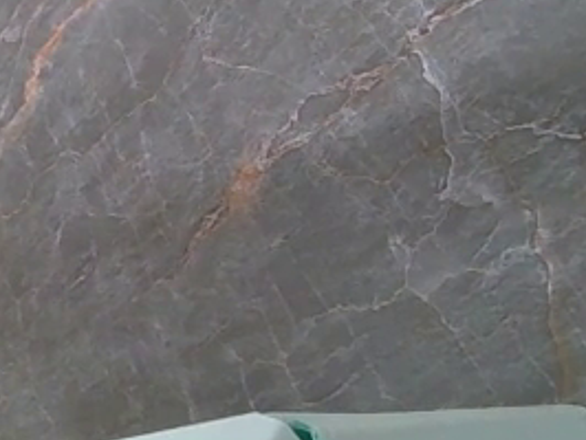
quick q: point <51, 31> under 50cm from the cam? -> Yes
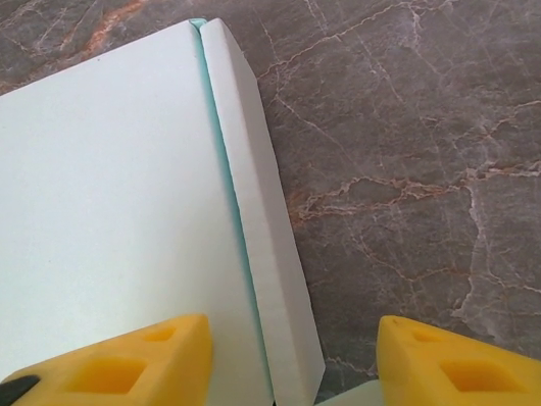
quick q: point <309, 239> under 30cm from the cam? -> Yes
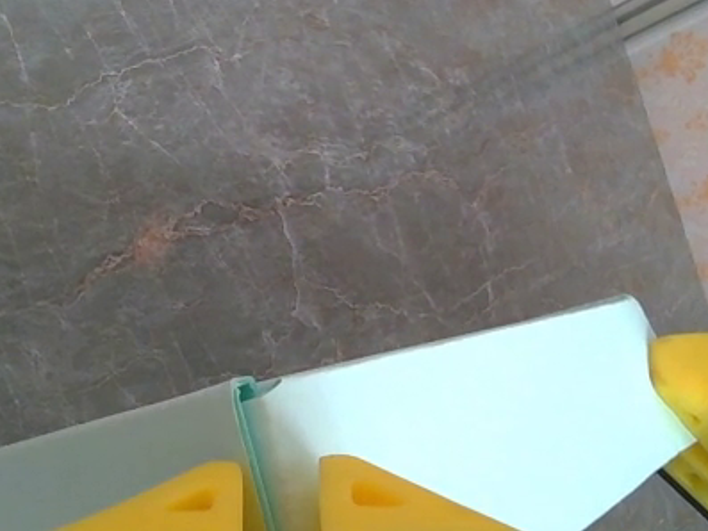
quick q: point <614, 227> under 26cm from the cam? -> No
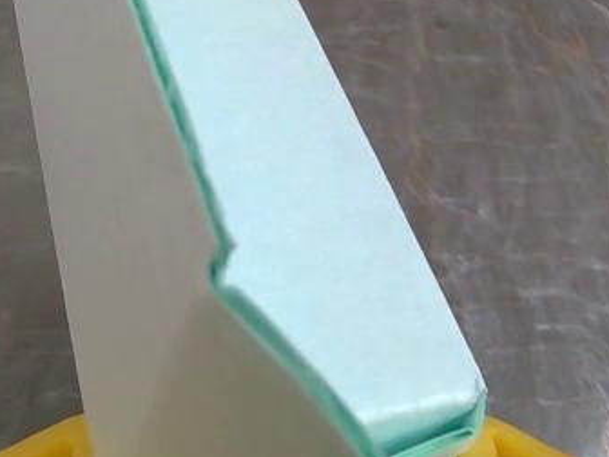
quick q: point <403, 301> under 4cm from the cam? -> No
